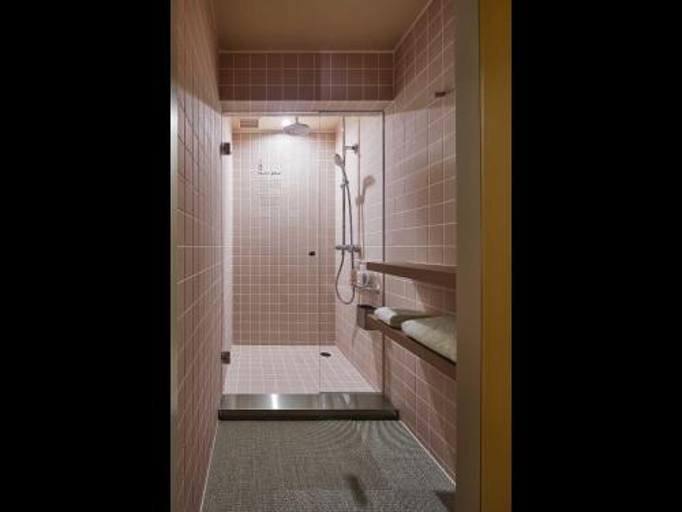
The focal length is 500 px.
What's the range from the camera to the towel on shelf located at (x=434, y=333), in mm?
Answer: 2306 mm
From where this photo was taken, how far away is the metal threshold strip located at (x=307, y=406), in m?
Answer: 3.41 m
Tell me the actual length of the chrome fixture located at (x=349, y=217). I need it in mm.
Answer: 1511 mm
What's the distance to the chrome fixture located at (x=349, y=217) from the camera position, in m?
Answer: 4.06 m
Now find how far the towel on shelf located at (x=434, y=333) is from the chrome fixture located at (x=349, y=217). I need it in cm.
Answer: 191 cm
